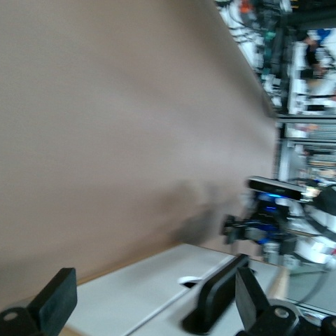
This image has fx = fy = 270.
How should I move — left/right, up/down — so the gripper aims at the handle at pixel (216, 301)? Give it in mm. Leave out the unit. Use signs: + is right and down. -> +55, +83
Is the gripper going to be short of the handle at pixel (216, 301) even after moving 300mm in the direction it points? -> No.
